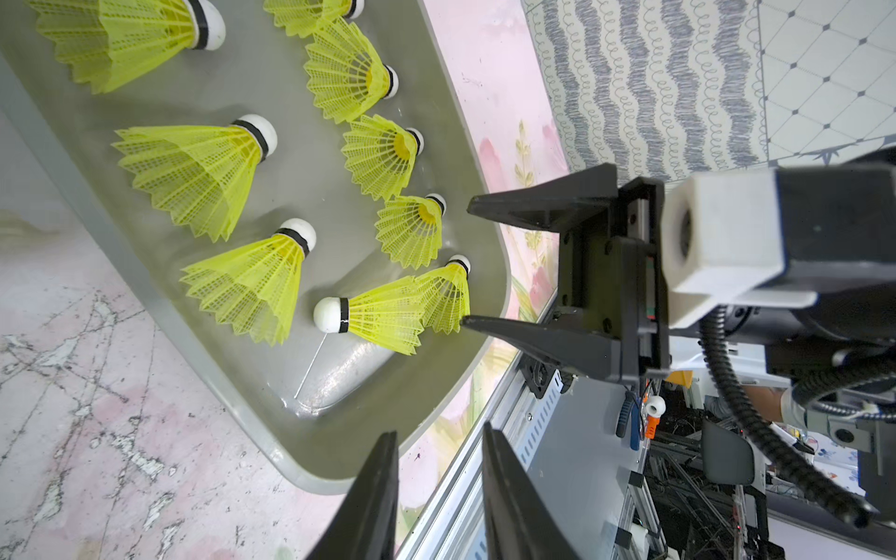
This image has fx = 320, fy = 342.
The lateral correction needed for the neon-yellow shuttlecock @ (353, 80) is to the left.
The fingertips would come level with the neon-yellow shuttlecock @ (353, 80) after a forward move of 9.6 inches.
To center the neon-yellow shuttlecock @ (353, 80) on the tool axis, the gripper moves 2.9 inches to the left and 4.1 inches up.
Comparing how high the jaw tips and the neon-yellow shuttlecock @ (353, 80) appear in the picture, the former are lower.
